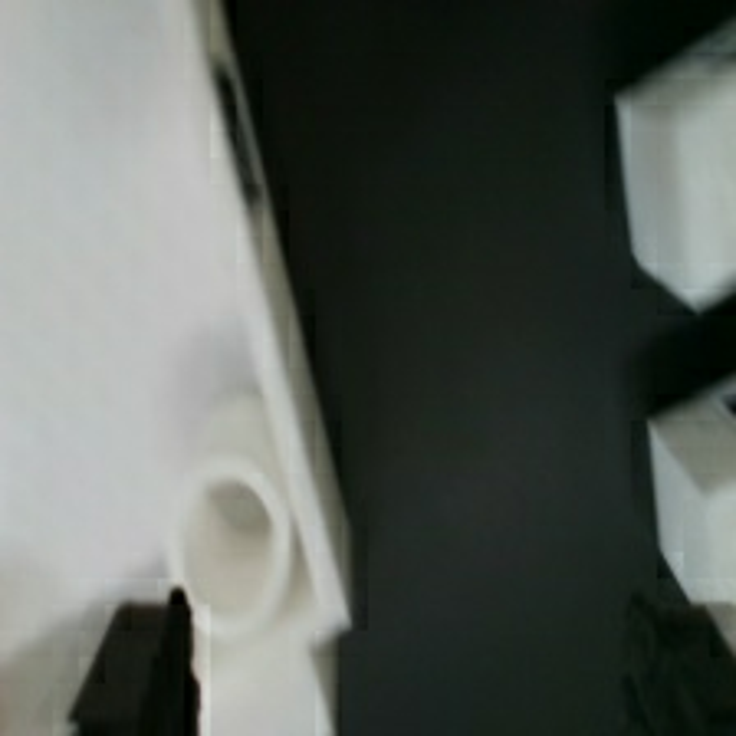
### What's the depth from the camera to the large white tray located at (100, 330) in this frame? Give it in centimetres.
15.5 cm

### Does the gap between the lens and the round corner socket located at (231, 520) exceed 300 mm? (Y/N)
N

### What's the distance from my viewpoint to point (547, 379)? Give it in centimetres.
16.8 cm

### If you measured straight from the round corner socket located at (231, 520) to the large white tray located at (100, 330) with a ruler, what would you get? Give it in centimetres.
5.1 cm

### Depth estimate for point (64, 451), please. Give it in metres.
0.162 m

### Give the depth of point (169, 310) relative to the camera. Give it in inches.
6.1 in

